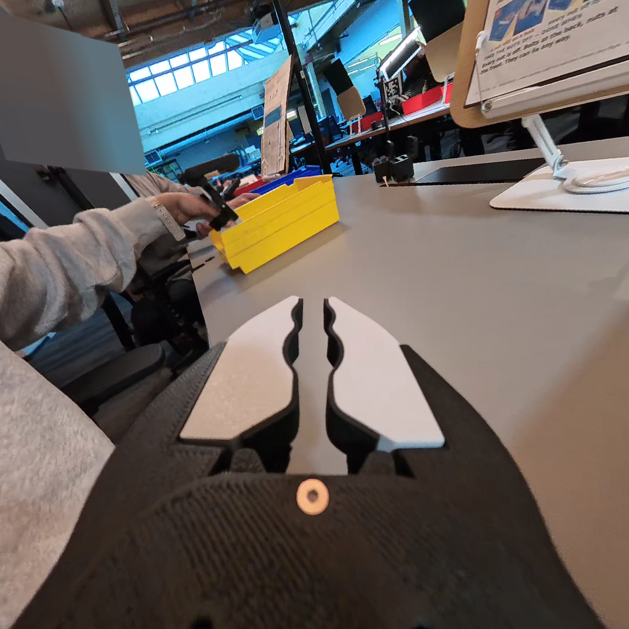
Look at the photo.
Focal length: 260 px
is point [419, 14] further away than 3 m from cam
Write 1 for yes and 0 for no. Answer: 0
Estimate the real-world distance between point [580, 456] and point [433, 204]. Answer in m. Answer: 0.477
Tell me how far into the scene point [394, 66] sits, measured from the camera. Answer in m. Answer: 1.853
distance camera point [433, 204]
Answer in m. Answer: 0.516
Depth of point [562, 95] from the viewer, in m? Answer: 0.279
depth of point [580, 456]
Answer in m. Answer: 0.150
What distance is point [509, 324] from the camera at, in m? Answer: 0.238
